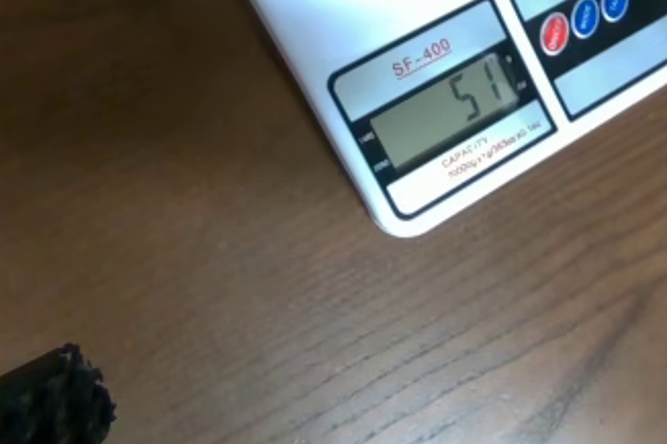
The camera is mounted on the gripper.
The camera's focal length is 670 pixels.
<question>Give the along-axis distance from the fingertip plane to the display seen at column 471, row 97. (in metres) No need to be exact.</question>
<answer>0.15 metres.</answer>
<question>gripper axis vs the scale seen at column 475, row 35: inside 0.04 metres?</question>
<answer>Yep.</answer>
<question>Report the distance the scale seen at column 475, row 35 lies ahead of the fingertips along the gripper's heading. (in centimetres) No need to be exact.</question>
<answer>16 centimetres.</answer>
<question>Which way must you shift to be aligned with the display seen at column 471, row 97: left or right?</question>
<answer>Right.</answer>
